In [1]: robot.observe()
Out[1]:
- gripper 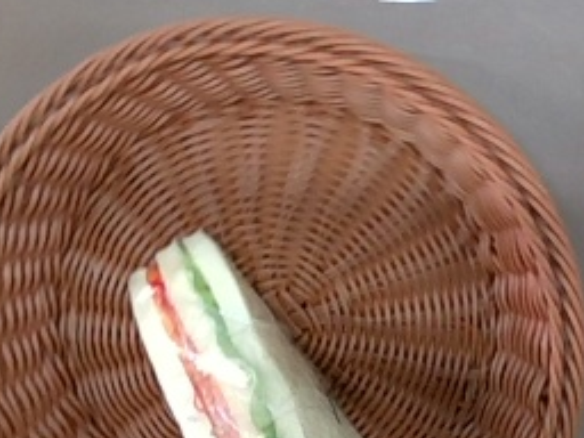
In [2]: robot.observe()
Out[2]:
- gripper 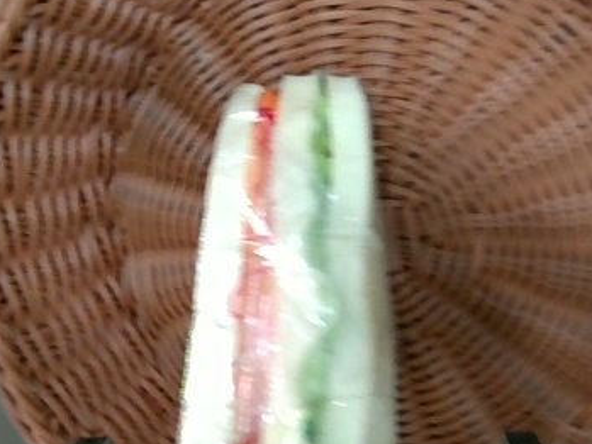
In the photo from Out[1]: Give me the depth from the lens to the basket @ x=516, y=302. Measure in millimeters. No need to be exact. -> Roughly 408 mm from the viewpoint.
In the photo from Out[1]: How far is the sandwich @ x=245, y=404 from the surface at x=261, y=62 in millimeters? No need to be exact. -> Looks like 149 mm.
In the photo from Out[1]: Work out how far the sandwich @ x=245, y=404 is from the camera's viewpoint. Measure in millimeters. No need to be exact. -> Around 368 mm.
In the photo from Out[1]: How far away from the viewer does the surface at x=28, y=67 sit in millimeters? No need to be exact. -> Somewhere near 462 mm.
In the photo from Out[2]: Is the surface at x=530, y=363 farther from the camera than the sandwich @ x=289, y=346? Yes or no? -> yes
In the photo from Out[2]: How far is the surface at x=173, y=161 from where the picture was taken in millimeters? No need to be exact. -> It's roughly 270 mm from the lens.
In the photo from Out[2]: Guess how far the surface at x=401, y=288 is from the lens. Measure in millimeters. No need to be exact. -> 251 mm or so.
